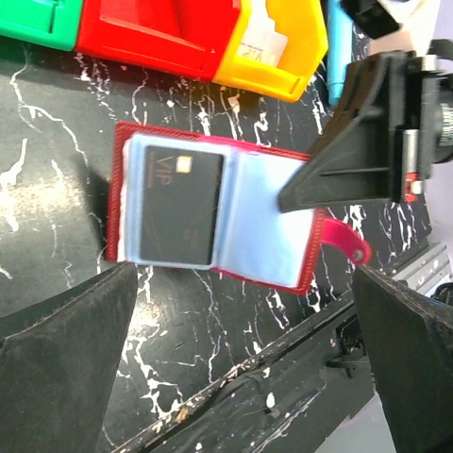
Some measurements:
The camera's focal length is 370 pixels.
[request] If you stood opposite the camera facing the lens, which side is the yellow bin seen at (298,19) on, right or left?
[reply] left
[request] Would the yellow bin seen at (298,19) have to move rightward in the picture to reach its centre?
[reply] no
